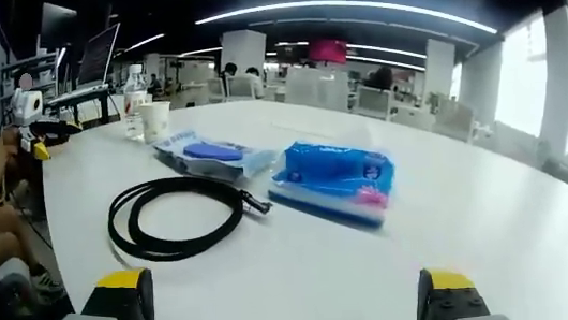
### If this scene were split into depth-ordered layers for compositing, would the layer for the bottle at pixel (x=134, y=104) sit below the layer for the tissue pack?
Yes.

### Which way does the tissue pack slide in the picture if it's pulled toward the bottle at pixel (x=134, y=104), right or left?
Left.

### If I add a logo on one half, which half keeps it off the bottle at pixel (x=134, y=104), left or right?
Right.

### Moving your eyes downward from the top of the picture, which do you hit first: the bottle at pixel (x=134, y=104) or the tissue pack?
The bottle.

### In top-left-origin pixel coordinates, is the y of the tissue pack minus the y of the bottle at pixel (x=134, y=104) positive or negative?
Positive.

### Towing the bottle at pixel (x=134, y=104) and the tissue pack away from the lens together, is the tissue pack the trailing one?
Yes.

